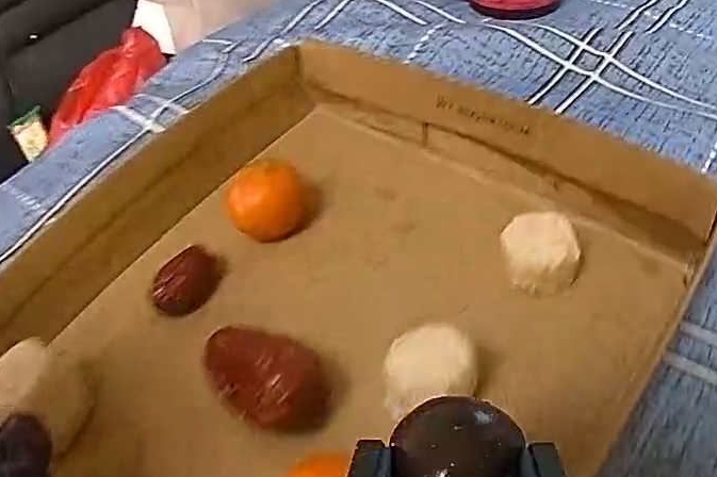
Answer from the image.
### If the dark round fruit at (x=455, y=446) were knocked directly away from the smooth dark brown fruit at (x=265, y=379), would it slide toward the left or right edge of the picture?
right

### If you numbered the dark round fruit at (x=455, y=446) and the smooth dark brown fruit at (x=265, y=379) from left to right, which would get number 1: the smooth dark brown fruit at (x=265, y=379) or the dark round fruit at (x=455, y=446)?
the smooth dark brown fruit

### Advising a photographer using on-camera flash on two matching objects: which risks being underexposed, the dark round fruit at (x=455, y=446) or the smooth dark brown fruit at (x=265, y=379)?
the smooth dark brown fruit

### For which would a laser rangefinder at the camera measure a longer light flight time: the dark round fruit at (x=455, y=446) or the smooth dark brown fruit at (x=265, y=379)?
the smooth dark brown fruit

